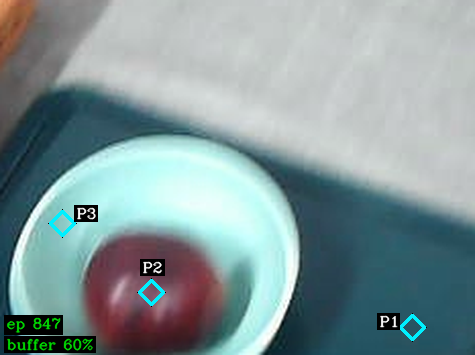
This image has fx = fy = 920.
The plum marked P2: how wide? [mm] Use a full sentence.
Side to side, the width of the plum marked P2 is about 59 millimetres.
